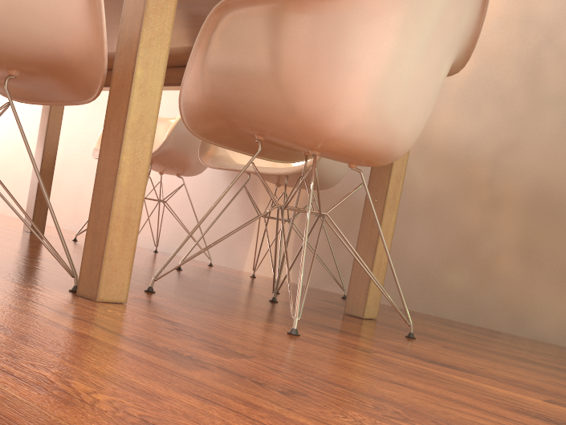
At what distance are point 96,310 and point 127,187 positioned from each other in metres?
0.27

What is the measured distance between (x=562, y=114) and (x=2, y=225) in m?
2.71

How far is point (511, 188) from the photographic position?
8.85 feet

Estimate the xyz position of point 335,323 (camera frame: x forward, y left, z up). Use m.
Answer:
(1.84, -0.14, -0.29)

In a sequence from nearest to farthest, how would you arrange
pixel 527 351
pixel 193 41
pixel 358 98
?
1. pixel 358 98
2. pixel 527 351
3. pixel 193 41

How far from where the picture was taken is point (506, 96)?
2.77m

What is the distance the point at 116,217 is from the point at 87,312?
9.7 inches

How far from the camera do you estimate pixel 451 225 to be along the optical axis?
112 inches

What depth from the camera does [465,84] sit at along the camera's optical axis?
2.89 m

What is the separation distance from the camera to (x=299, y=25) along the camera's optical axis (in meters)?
1.55

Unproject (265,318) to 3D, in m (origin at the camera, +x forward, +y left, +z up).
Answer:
(1.66, 0.04, -0.25)

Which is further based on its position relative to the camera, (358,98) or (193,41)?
(193,41)

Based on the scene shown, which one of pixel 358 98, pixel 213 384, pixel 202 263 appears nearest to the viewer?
pixel 213 384

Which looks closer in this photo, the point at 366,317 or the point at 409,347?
the point at 409,347

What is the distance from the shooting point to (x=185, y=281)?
2278 mm

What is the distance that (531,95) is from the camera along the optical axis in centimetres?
271

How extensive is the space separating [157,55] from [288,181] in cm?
139

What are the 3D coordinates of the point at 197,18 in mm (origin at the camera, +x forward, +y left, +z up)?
(2154, 252, 567)

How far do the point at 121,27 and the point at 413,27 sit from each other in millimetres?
616

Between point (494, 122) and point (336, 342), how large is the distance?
1.62 m

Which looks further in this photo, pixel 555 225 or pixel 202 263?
pixel 202 263

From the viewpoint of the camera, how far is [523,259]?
2.62m

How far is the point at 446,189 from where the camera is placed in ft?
9.42
